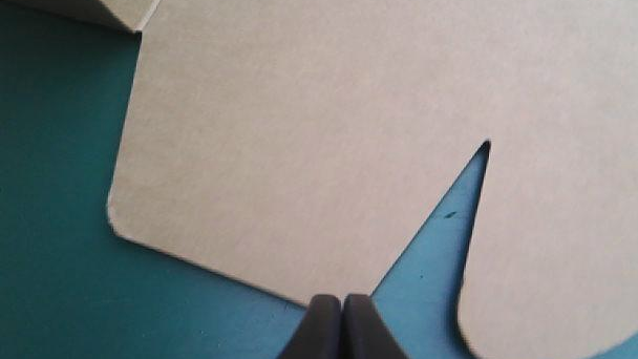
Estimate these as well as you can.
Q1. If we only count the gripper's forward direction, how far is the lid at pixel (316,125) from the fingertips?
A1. Roughly 14.0 cm ahead of the tips.

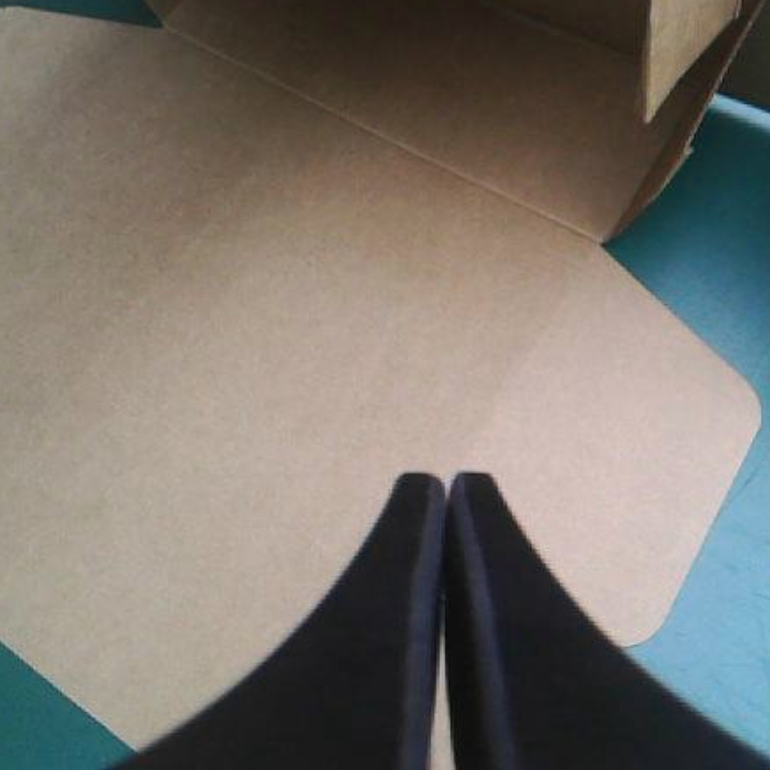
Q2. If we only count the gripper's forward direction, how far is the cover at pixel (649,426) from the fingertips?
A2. Roughly 23.2 cm ahead of the tips.

